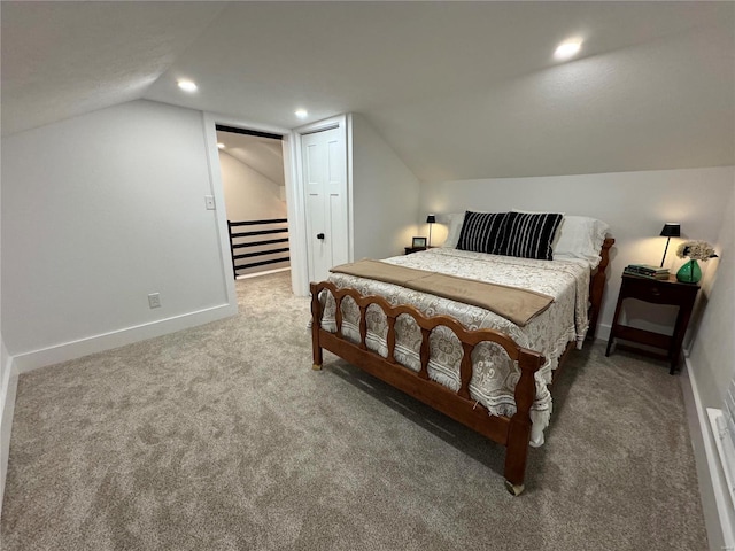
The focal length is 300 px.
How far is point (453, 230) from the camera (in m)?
3.163
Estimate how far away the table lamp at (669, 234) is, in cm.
217.6
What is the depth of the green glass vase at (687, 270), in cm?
206.2
